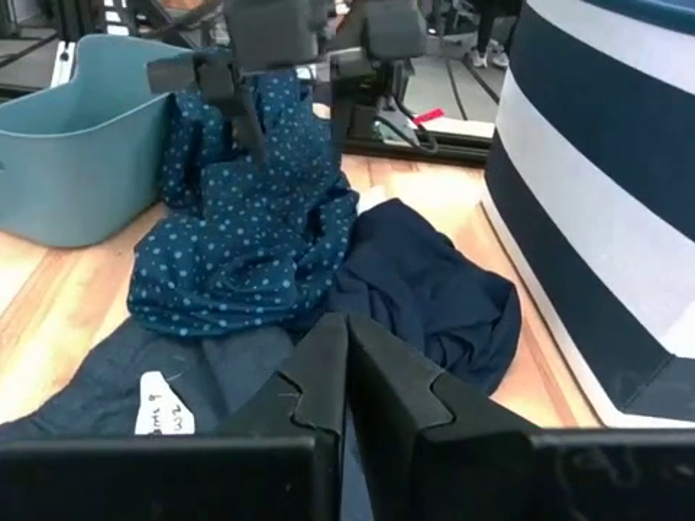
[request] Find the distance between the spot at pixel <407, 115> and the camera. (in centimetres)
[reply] Maybe 64.5 cm.
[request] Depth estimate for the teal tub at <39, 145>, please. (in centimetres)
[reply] It's 32.0 cm away.
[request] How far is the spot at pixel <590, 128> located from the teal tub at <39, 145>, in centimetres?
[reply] 38.6 cm or so.
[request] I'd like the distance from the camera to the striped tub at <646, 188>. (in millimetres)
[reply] Depth: 287 mm.
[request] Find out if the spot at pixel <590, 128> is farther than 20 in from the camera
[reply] No
